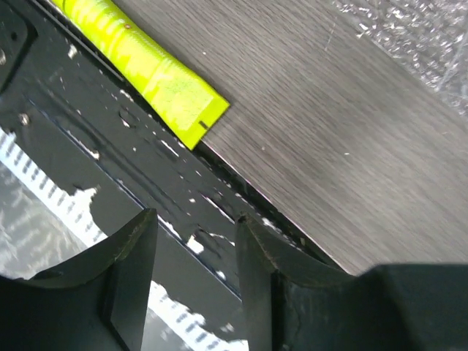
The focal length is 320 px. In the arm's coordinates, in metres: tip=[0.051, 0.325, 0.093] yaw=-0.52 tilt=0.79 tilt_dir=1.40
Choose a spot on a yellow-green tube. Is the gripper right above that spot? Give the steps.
Yellow-green tube: pixel (183, 99)
Where the gripper would land: (234, 189)
Error right in the picture: about -0.029 m
Error up in the picture: about 0.063 m
Picture right, in the arm's axes = (cos(yaw), sin(yaw)) = (cos(-0.52), sin(-0.52)) = (0.868, -0.497)
Picture up, in the arm's axes = (-sin(yaw), cos(yaw)) = (0.497, 0.868)
Move = error right * picture right + error up * picture up = -0.029 * (0.868, -0.497) + 0.063 * (0.497, 0.868) = (0.006, 0.069) m
Goal = tip + move = (0.051, 0.325) + (0.006, 0.069) = (0.057, 0.394) m
Distance to move = sqrt(0.006^2 + 0.069^2) = 0.069 m
Lined up (within 0.02 m)? 0.069 >= 0.02, so no
